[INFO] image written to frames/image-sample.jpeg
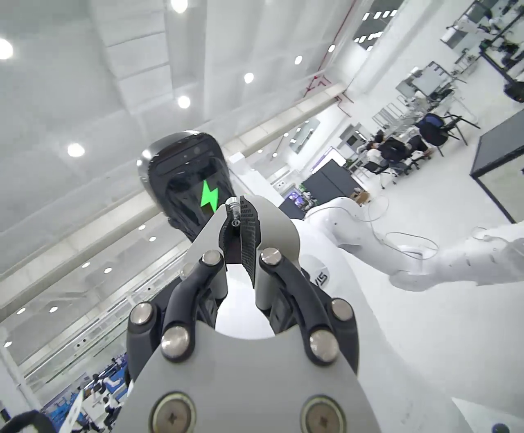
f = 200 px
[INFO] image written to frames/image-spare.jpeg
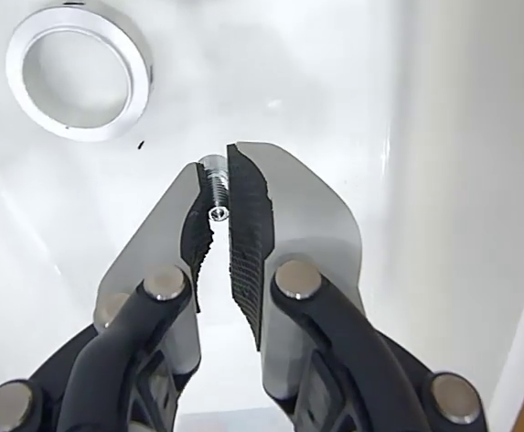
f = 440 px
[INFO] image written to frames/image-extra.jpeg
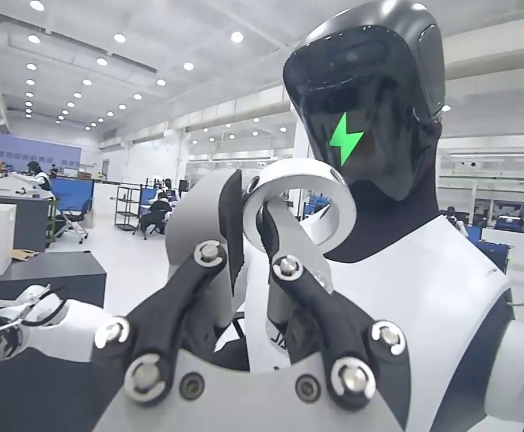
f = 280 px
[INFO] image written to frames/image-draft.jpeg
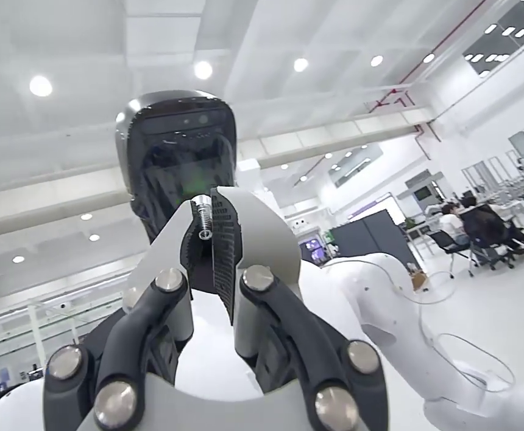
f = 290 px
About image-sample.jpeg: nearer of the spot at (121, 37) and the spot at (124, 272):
the spot at (121, 37)
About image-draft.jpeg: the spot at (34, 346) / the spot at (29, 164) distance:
11 feet
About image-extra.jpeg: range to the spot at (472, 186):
21 feet
